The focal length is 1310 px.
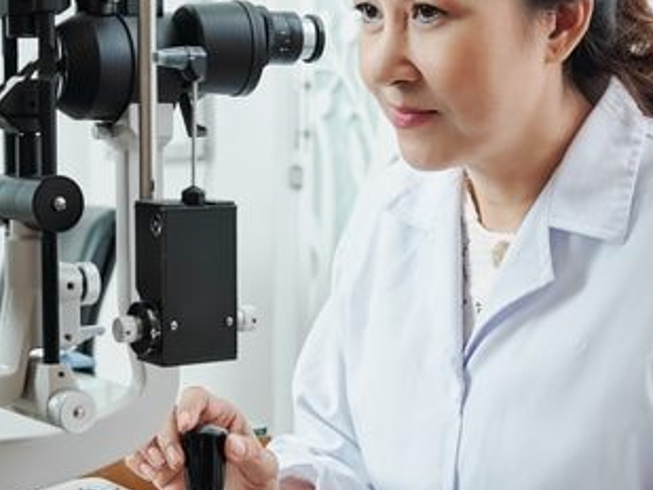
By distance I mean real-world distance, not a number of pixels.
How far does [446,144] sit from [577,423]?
0.29m

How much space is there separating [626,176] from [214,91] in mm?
476

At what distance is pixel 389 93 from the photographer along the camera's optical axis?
1.26m

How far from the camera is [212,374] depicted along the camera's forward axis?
3.74 meters

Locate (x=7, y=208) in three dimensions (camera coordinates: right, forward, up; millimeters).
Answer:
(-207, 836, 24)

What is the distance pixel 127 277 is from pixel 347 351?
0.57 m

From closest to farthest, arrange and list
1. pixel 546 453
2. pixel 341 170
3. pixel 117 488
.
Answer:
pixel 117 488
pixel 546 453
pixel 341 170

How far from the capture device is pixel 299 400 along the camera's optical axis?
146cm

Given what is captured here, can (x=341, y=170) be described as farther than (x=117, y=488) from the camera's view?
Yes

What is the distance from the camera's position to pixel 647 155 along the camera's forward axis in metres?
1.27

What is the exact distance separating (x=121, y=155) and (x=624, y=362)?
1.70 ft

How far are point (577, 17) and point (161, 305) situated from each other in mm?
608

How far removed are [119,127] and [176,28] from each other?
0.08 metres

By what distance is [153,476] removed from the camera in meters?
1.18

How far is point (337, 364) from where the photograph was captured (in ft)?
4.77

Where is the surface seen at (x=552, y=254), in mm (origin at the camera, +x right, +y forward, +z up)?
(214, 1265, -9)

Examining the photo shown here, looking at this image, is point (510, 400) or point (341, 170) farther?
point (341, 170)

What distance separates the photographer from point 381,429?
1.35 m

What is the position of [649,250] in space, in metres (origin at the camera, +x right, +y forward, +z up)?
(0.29, 1.20, 0.00)

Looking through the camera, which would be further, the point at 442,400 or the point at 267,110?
the point at 267,110

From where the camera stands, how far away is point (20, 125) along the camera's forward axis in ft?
2.70

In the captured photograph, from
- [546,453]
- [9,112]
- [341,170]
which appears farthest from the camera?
[341,170]

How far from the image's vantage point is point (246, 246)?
11.8ft
